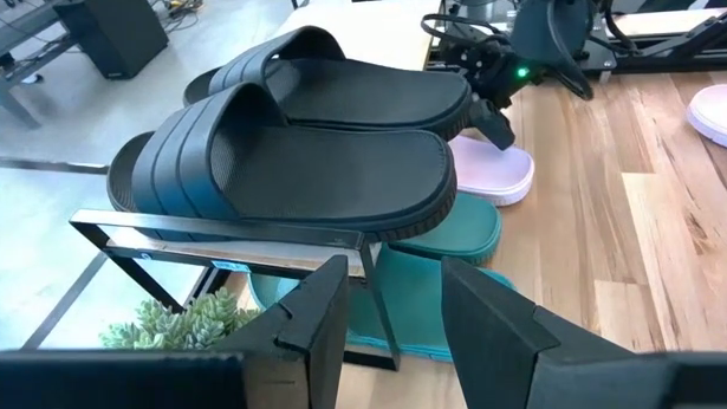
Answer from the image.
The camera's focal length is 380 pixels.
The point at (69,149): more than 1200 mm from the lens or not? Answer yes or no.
Yes.
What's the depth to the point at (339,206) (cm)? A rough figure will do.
Close to 21 cm.
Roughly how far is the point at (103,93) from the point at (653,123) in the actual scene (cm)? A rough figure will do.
They're about 387 cm apart.
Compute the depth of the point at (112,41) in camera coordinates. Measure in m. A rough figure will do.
3.08 m.
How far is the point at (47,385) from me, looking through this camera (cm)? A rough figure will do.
About 3 cm.
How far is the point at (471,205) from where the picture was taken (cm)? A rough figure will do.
Approximately 38 cm.
